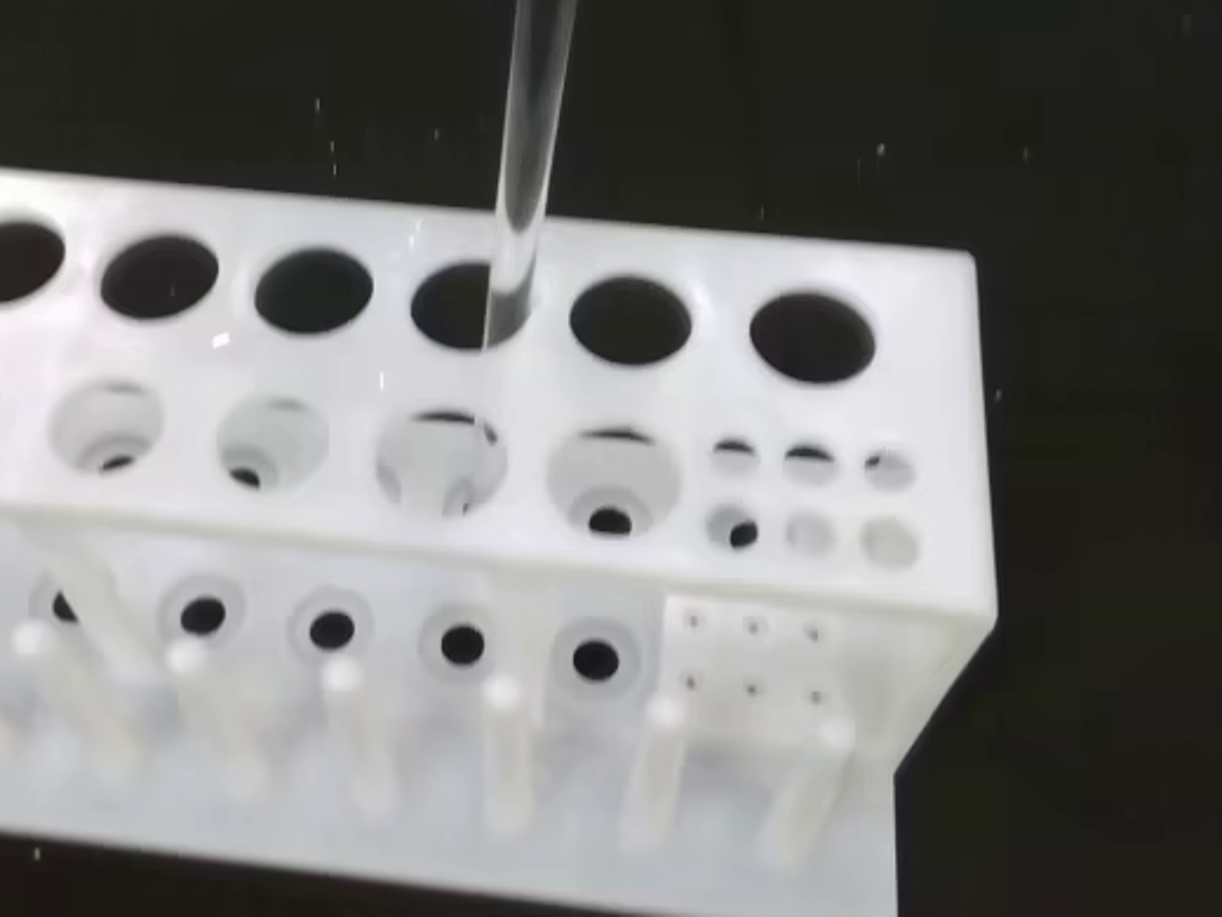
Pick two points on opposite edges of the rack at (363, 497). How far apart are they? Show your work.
Real span: about 13.1 cm
Edge pixels: (322, 871), (381, 206)
Apparent span = sqrt((381 - 322)^2 + (871 - 206)^2) = 668 px
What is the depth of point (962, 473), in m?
0.231
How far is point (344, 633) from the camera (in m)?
0.311
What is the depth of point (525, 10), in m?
0.192
